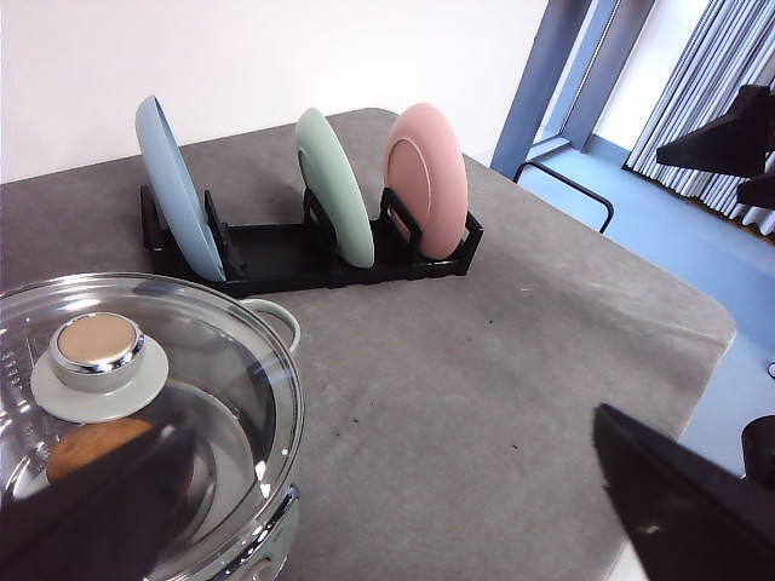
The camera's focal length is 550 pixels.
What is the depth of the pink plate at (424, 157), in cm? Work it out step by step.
Real size ≈ 18.6 cm
Edges: (404, 112), (451, 253)
Size in pixels = √((451 - 404)² + (253 - 112)²) = 149 px
Distance from the camera = focal length · real size / size in pixels = 550 · 18.6 / 149 = 68.7 cm
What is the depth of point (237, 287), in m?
0.620
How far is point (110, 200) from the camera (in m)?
0.714
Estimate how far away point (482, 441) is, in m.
0.561
